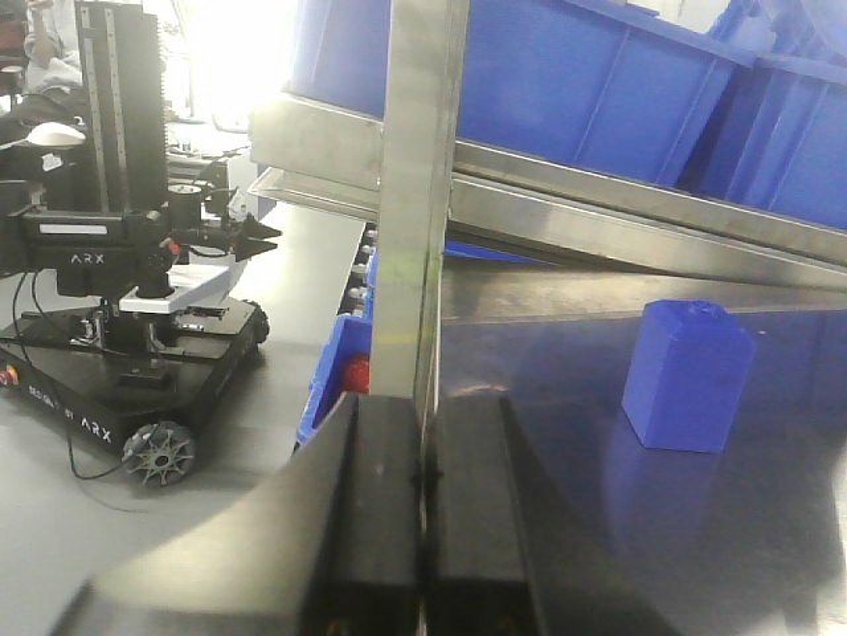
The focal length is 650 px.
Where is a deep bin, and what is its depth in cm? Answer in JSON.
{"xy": [777, 155], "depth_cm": 64.3}
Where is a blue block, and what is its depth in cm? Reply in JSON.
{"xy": [692, 358], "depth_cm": 33.6}
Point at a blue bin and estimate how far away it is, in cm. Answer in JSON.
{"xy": [596, 85], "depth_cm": 66.0}
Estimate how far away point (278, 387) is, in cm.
162.8
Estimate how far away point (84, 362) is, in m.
1.43
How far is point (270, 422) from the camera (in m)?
1.49
